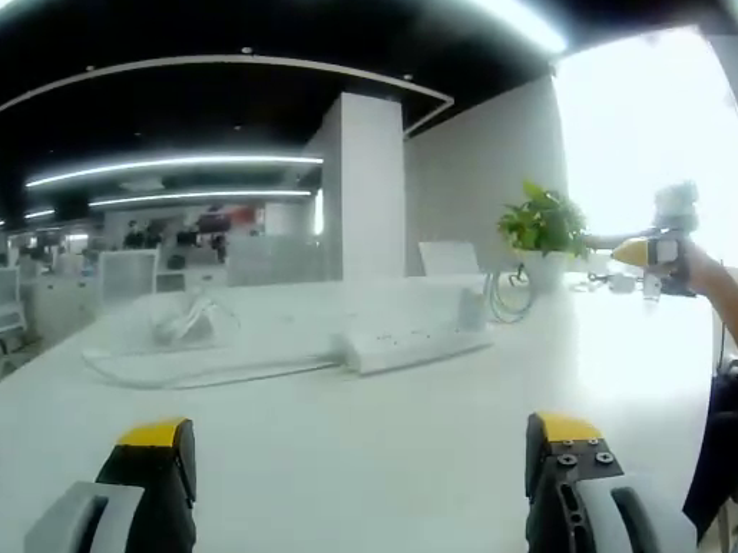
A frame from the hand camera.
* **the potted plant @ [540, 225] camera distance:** 882 millimeters.
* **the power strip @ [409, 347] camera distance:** 322 millimeters.
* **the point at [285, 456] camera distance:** 165 millimeters.
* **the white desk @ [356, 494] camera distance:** 135 millimeters.
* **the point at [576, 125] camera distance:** 1714 millimeters.
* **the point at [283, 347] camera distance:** 363 millimeters.
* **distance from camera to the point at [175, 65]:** 2016 millimeters.
